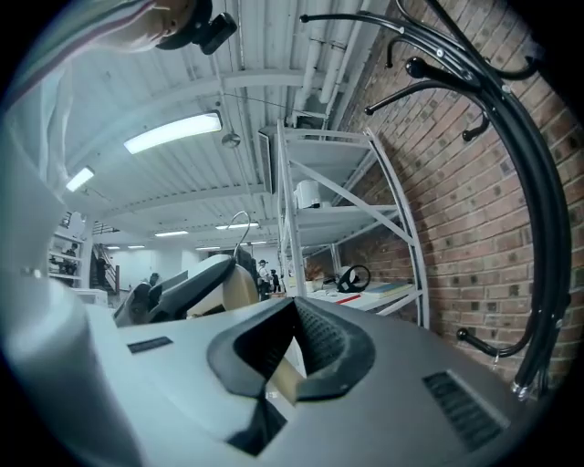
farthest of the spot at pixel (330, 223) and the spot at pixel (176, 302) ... the spot at pixel (330, 223)
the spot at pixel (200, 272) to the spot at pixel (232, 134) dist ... 158.4 cm
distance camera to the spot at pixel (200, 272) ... 11.9 cm
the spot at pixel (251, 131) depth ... 157.8 cm
